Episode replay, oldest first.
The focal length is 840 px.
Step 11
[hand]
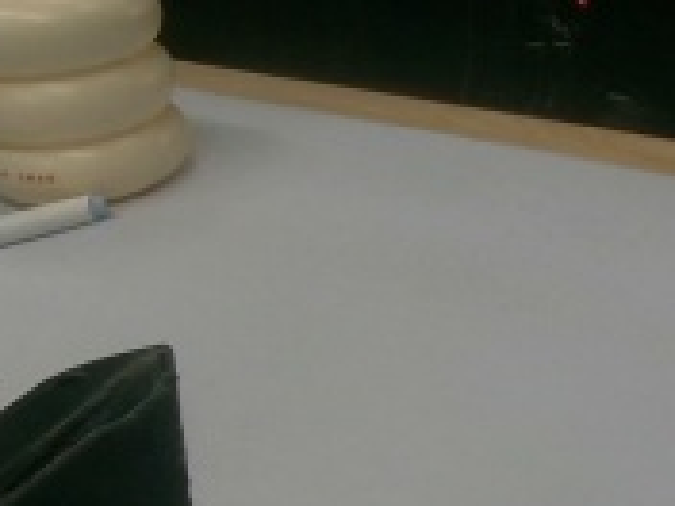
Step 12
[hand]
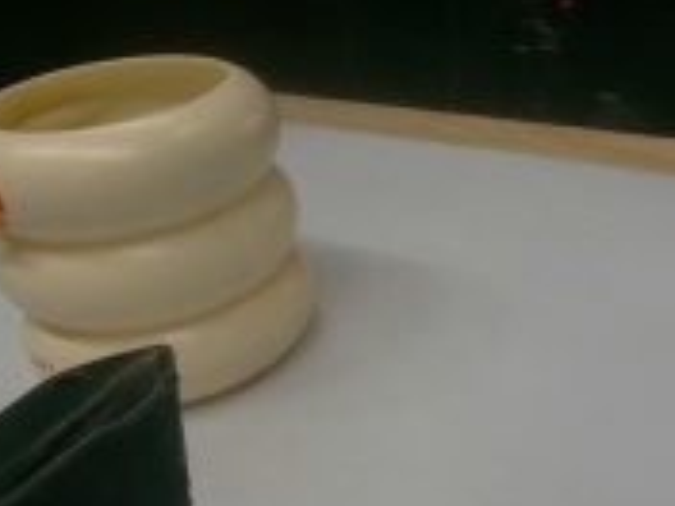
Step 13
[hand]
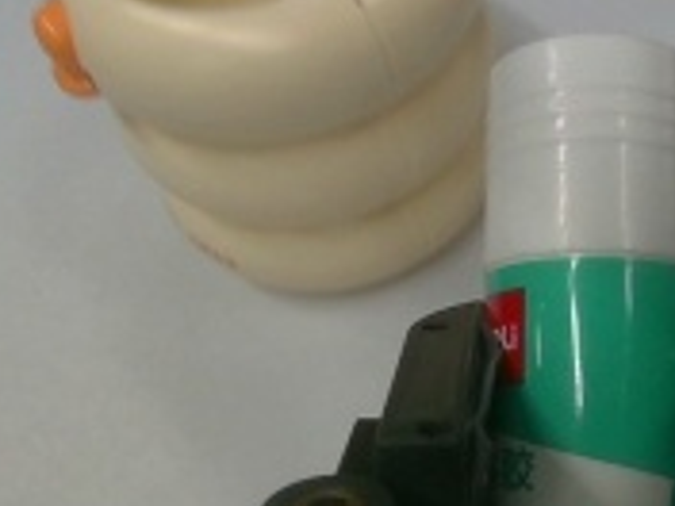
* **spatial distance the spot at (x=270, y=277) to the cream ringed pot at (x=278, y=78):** 7.4 centimetres
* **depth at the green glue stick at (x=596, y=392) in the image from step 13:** 7.3 centimetres
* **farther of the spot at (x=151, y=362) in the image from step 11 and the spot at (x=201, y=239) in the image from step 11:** the spot at (x=201, y=239) in the image from step 11
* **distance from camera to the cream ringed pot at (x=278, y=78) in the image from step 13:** 18.1 centimetres
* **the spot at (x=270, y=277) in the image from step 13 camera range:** 24.1 centimetres
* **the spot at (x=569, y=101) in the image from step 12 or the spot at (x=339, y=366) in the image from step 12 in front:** the spot at (x=339, y=366) in the image from step 12
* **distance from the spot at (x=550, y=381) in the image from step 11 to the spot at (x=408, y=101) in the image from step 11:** 37.1 centimetres
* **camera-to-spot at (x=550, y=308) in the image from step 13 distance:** 7.7 centimetres
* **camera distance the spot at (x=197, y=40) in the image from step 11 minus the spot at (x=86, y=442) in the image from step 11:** 125.5 centimetres
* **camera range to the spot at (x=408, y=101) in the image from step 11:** 61.3 centimetres
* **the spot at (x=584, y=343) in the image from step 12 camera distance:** 29.2 centimetres
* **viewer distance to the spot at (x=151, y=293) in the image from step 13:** 26.7 centimetres
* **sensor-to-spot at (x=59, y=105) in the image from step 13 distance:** 32.1 centimetres
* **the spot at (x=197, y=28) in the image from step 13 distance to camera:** 17.9 centimetres
